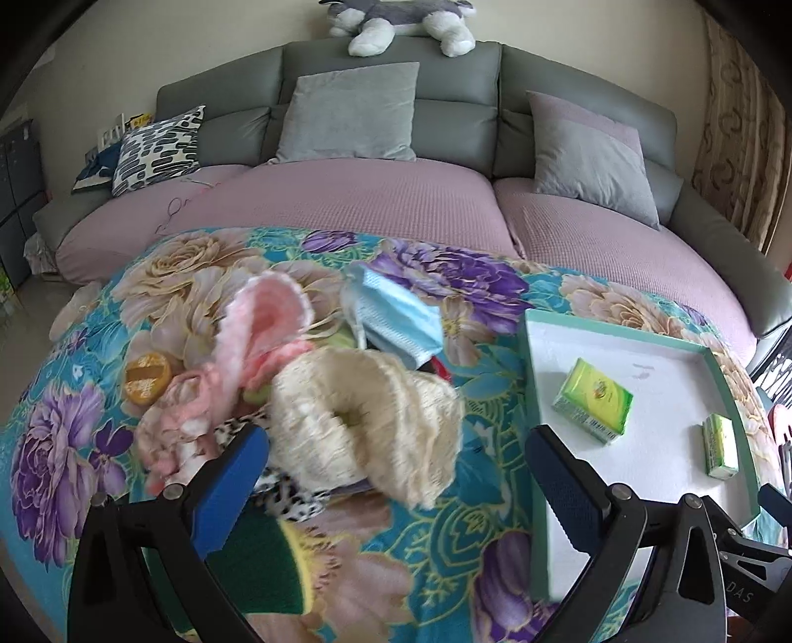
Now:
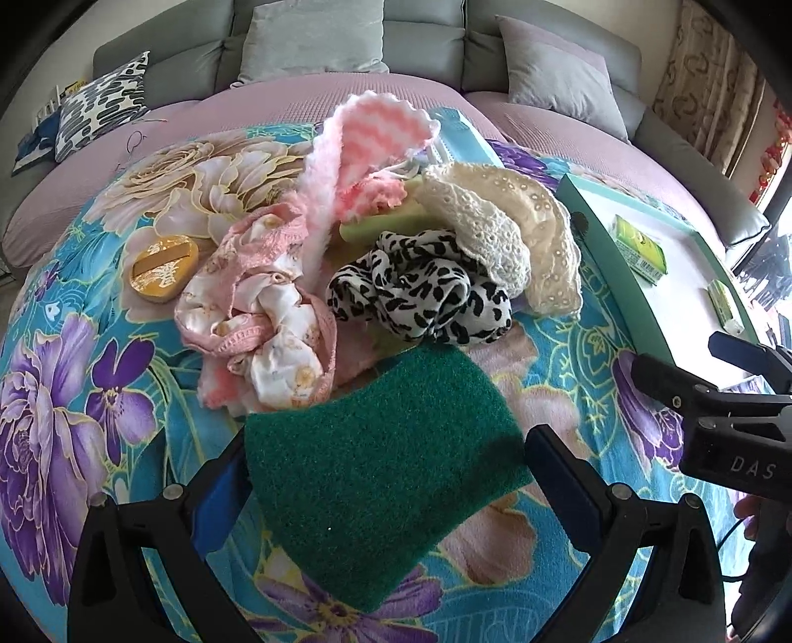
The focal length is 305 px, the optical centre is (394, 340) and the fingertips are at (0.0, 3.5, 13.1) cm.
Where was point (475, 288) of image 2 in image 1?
[282, 481]
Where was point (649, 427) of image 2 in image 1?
[511, 611]
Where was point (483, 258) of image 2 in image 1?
[284, 467]
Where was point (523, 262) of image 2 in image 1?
[333, 470]
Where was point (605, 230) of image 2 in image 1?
[553, 383]
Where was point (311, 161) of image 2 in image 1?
[220, 339]
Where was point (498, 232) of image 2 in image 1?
[297, 450]
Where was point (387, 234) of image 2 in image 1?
[261, 413]
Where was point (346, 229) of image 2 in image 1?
[247, 395]
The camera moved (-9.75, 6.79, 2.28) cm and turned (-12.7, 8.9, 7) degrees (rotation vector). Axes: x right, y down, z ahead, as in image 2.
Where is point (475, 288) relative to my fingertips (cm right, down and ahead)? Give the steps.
In image 1: (282, 481)
Lens distortion: large, but it has little effect on this depth
With the camera's turn undone = (282, 481) rotated by (12.7, -8.9, -7) degrees = (250, 427)
Disparity in x = 250 - 475 = -225 px
Pixels from centre = 250 - 394 = -144 px
Depth = (focal length * move right - pixels from centre * move ahead) / disparity = (305 * (-9.75) - (-144) * 2.28) / (-225) = (-2973.75 - (-328.32)) / (-225) = -2645.43 / (-225) = 11.8 cm
Right of the camera = (x - centre x) * depth / focal length = (475 - 394) * 11.8 / 305 = 3.1 cm
Down from the camera = (y - centre y) * depth / focal length = (288 - 340) * 11.8 / 305 = -2.0 cm
From the fingertips = (right, down, depth) - fingertips = (3.1, -2.0, 11.8) - (0.0, 3.5, 13.1) = (3.1, -5.5, -1.3) cm
Would closing now pinch that exact spot? no
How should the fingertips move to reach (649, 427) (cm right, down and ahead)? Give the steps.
In image 1: (511, 611)
Lens distortion: too large to triangulate
Depth by eye: about 13.9 cm
Right of the camera: about 16.4 cm
Down from the camera: about 5.6 cm
From the fingertips = (right, down, depth) - fingertips = (16.4, 5.6, 13.9) - (0.0, 3.5, 13.1) = (16.4, 2.1, 0.8) cm
Would closing now pinch that exact spot? no
